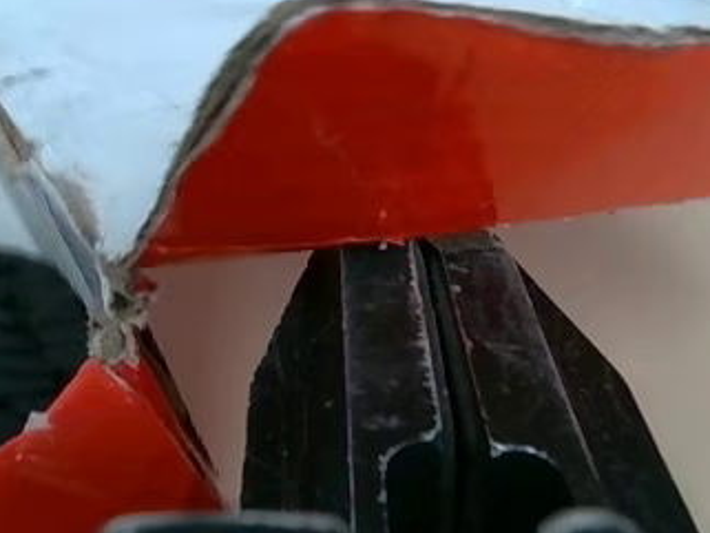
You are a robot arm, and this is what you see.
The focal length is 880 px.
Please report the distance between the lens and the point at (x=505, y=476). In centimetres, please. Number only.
6.5
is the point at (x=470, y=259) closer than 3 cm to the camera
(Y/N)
N
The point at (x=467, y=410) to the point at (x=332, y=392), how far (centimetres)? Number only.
1.0
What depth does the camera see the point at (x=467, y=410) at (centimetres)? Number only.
6.7
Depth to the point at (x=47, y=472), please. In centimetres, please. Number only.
8.2
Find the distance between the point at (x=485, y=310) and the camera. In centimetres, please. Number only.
7.2
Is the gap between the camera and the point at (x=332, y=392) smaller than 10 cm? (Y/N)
Y
